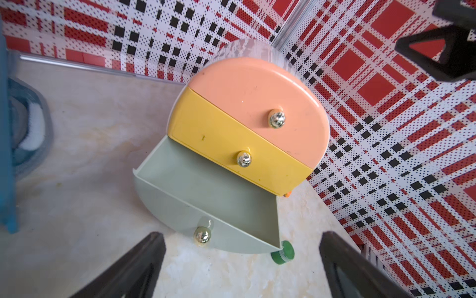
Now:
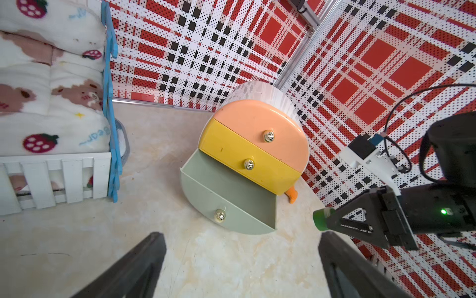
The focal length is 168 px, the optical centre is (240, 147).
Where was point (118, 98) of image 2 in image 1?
[43, 57]
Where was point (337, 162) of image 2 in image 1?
[333, 147]
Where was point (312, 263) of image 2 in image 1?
[313, 268]
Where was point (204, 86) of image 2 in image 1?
[177, 50]
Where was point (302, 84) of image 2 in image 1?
[298, 56]
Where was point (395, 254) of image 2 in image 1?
[388, 244]
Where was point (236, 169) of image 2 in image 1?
[224, 165]
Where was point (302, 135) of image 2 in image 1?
[324, 118]
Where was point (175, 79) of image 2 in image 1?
[135, 35]
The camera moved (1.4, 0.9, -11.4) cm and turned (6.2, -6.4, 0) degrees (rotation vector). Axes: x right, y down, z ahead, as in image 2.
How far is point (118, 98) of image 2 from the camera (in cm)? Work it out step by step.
Match in image 1: (43, 57)
Lens distortion: small, but non-square pixels can throw off triangulation
Estimated depth ≈ 49.8 cm
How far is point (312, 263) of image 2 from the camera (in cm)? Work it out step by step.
Match in image 1: (313, 268)
Lens distortion: small, but non-square pixels can throw off triangulation
Estimated depth ≈ 44.4 cm
